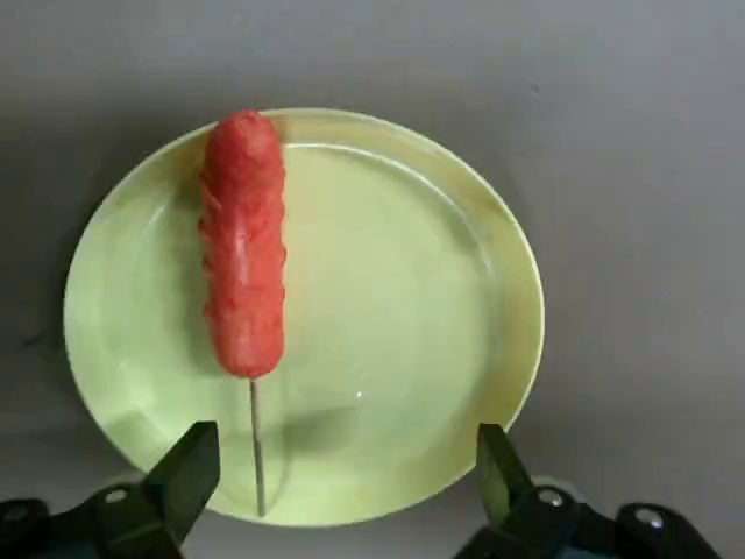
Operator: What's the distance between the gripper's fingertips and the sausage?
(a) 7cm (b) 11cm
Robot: a
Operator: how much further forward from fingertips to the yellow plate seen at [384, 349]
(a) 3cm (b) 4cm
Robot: b
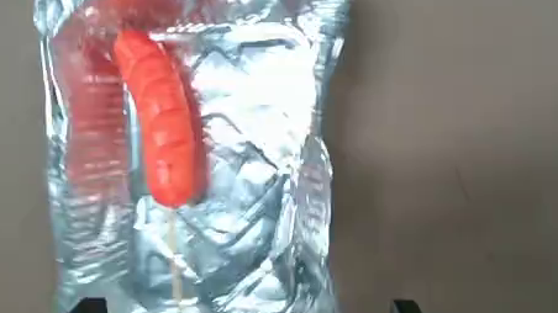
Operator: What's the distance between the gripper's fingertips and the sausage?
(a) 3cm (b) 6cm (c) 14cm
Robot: c
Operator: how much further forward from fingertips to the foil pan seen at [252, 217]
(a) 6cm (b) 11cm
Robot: b
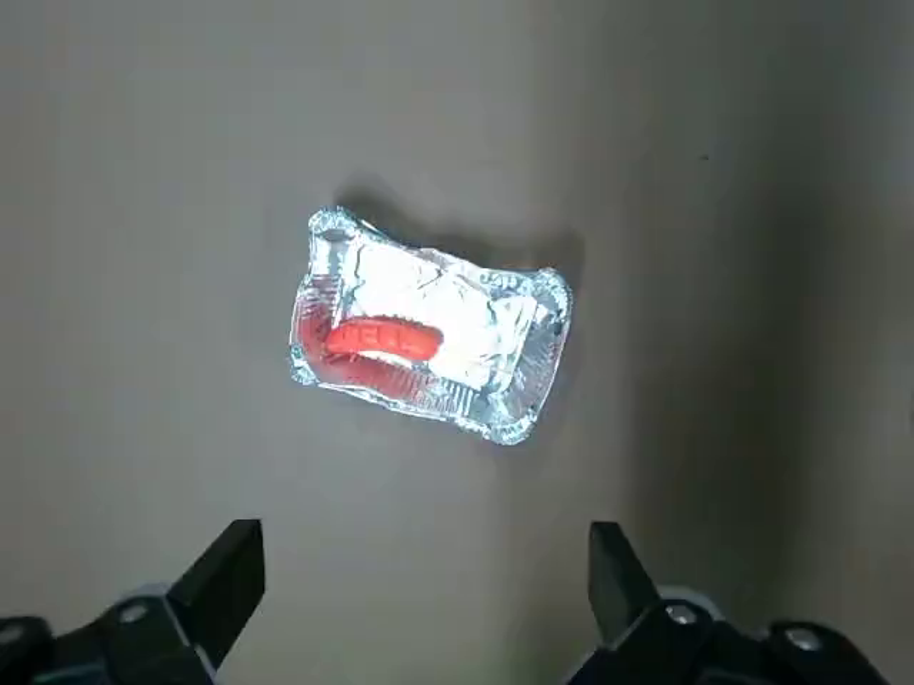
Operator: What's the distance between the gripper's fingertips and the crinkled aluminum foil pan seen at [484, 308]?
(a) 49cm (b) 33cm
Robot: b
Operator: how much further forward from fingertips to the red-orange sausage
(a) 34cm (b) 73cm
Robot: a
